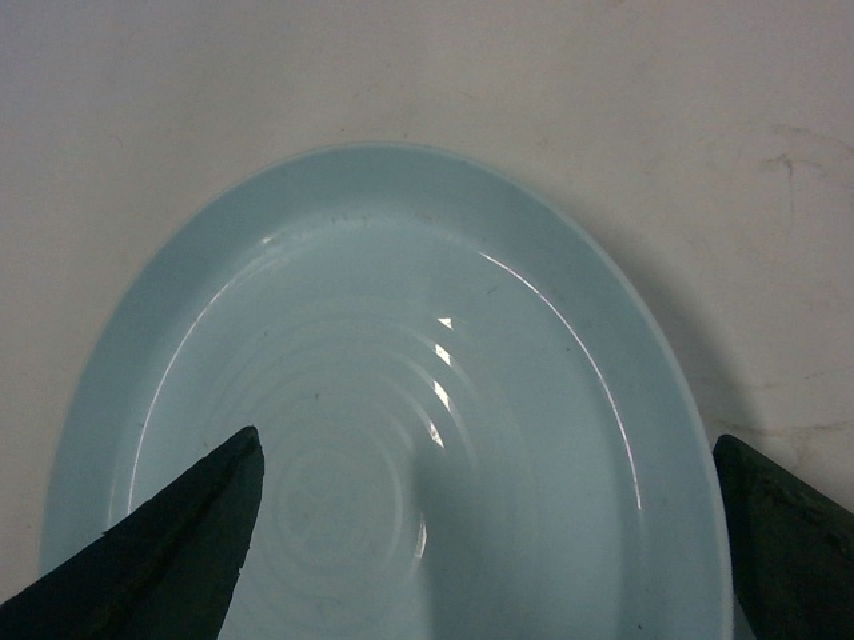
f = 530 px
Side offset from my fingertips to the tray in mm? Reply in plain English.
Laterally, the tray lies away from the gripper tips by 21 mm to the left.
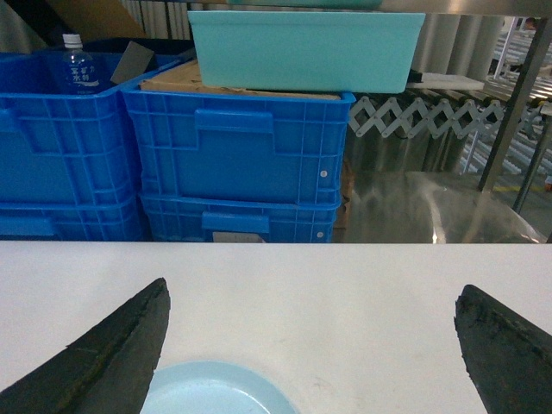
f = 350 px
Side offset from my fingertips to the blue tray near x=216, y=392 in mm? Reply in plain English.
Laterally, the blue tray near x=216, y=392 lies away from the gripper tips by 70 mm to the left.
